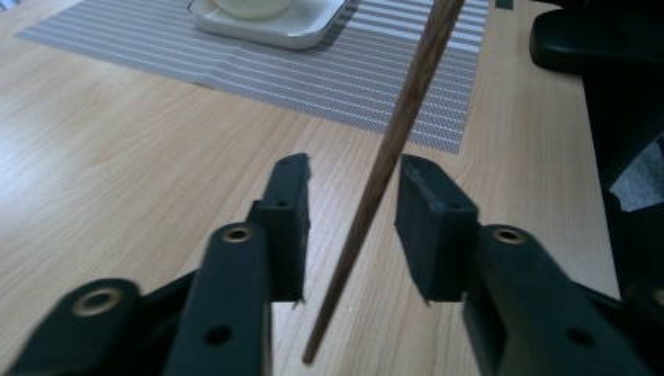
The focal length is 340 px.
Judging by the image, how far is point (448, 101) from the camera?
0.285m

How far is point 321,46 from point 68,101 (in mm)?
226

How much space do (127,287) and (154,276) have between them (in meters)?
0.140

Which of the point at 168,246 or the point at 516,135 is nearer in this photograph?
the point at 168,246

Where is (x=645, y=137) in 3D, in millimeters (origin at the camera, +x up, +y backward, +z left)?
(52, -343, -319)

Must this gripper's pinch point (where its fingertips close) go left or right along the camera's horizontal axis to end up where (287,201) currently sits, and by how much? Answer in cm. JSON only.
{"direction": "left", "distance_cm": 2.1}

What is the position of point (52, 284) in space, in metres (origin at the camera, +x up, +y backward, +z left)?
(-0.052, -0.182, 0.151)

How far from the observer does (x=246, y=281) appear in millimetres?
63

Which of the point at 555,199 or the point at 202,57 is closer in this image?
the point at 555,199

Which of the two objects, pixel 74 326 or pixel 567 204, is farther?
pixel 567 204

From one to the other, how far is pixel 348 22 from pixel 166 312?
366 mm

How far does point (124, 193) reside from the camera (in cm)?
22.0

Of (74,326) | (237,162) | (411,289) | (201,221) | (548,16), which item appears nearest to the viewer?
(74,326)

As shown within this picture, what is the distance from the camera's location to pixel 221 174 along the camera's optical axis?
0.232 metres

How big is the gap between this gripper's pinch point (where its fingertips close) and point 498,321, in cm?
5.5

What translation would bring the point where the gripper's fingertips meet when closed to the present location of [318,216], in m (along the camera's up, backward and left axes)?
(-0.016, -0.100, 0.018)

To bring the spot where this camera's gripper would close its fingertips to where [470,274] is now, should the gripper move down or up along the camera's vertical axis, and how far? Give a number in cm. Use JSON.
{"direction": "down", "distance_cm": 1.8}

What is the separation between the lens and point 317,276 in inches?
7.40

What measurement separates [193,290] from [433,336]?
0.144 meters

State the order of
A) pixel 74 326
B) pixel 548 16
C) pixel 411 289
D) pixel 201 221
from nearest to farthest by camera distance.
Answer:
pixel 74 326 → pixel 411 289 → pixel 201 221 → pixel 548 16

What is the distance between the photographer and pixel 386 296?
0.596 feet

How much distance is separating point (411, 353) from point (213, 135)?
0.646 ft

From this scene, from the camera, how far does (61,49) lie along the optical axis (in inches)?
12.86

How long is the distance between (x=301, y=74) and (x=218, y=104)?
0.258 feet

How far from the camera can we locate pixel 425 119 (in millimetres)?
270

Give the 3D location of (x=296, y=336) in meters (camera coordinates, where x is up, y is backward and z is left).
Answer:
(-0.073, -0.169, 0.018)

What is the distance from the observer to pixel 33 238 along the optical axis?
0.199 m
